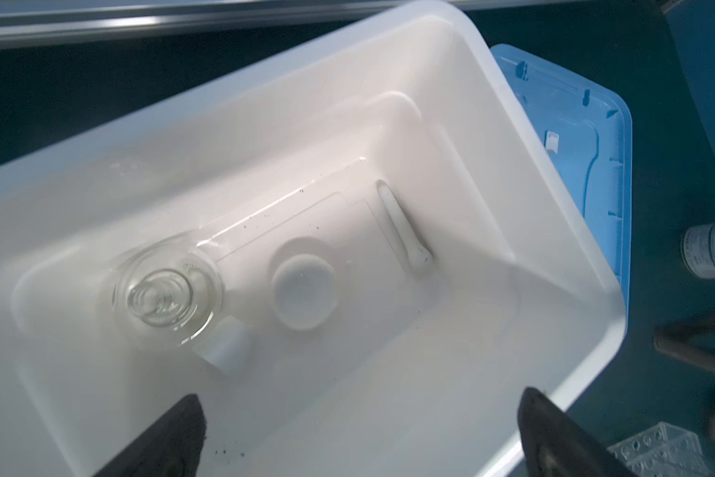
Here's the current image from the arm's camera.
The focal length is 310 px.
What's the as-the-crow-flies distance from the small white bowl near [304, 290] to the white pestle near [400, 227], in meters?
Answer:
0.118 m
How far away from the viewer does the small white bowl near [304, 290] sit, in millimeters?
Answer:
313 mm
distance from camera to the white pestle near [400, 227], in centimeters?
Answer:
34.1 cm
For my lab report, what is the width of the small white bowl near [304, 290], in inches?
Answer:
2.4 in
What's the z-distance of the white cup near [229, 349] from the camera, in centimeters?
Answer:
27.1 cm
